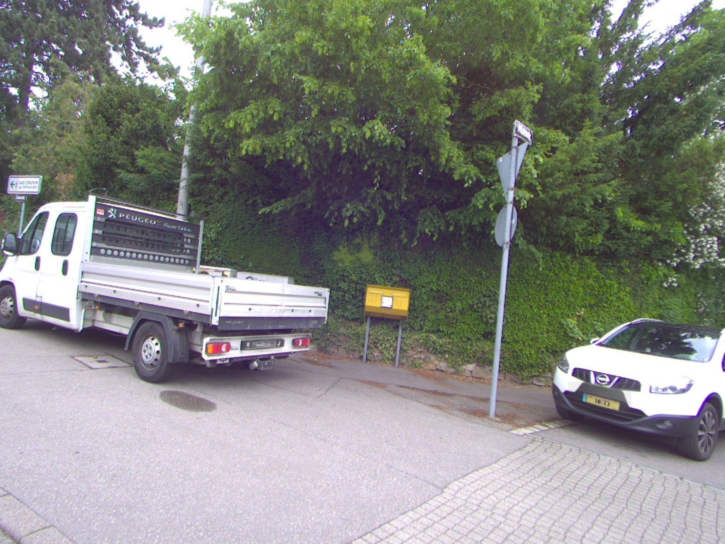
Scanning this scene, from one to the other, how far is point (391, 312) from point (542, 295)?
119 inches

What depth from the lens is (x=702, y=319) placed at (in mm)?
10926

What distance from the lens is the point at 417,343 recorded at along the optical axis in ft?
29.7

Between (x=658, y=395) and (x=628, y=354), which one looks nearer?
(x=658, y=395)

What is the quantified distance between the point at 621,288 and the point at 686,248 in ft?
6.08

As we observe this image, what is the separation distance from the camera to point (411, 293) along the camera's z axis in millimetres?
8738

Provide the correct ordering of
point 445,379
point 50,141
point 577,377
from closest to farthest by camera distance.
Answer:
1. point 577,377
2. point 445,379
3. point 50,141

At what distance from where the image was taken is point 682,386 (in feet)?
17.8

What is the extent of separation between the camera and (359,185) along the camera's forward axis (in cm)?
850

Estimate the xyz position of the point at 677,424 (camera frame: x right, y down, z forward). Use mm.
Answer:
(3609, 1689, 5304)

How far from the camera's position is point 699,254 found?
1001 centimetres

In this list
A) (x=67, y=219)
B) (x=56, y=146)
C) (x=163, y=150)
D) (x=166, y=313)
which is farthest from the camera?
(x=56, y=146)

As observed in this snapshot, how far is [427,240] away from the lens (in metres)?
9.15

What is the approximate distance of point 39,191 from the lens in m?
12.2

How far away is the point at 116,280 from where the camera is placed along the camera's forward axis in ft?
18.8

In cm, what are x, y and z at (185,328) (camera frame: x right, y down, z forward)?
(-209, 65, 522)

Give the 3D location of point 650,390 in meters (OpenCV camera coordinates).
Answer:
(3.40, 1.35, 5.46)

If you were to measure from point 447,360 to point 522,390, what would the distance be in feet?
4.81

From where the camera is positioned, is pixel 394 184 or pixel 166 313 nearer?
pixel 166 313

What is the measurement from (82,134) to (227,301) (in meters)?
11.0

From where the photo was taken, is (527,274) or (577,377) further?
(527,274)

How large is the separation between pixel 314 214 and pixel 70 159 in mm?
7635

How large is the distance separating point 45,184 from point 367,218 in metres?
10.4
